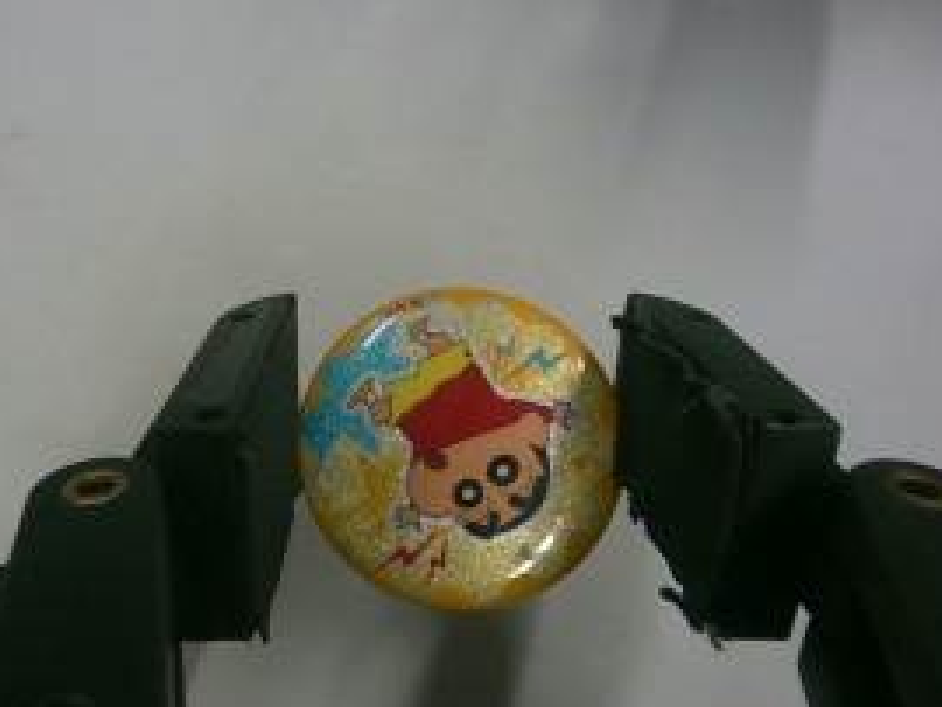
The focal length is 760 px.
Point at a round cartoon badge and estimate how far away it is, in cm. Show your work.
Position in the image: (456, 407)
Edges: (460, 288), (460, 607)
Size in the image = 607 − 288 = 319 px
True size ≈ 3.8 cm
Distance = focal length × true size ÷ size in the image = 760 × 3.8 ÷ 319 = 9.1 cm
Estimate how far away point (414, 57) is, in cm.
19.6
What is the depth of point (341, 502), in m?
0.09
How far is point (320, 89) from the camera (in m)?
0.19
